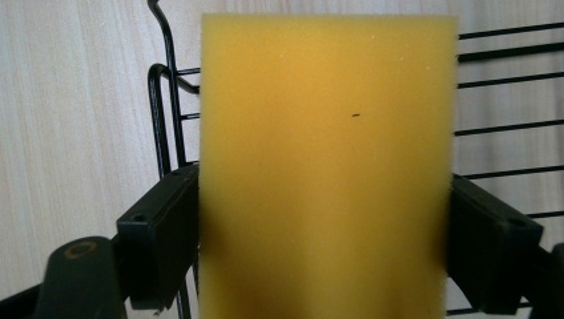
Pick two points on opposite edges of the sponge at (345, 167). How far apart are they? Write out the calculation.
Real span ≈ 5.9 cm
Edge pixels: (200, 166), (450, 168)
Apparent span = √((450 − 200)² + (168 − 166)²) = 250 px
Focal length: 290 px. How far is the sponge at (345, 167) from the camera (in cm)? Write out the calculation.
Depth = focal length × real span / apparent span = 290 × 5.9 / 250 = 6.8 cm
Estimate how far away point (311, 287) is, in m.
0.065
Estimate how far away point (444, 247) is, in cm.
7.2
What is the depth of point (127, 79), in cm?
14.7
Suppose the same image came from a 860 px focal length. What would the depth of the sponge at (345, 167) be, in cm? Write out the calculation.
Depth = focal length × real span / apparent span = 860 × 5.9 / 250 = 20.3 cm
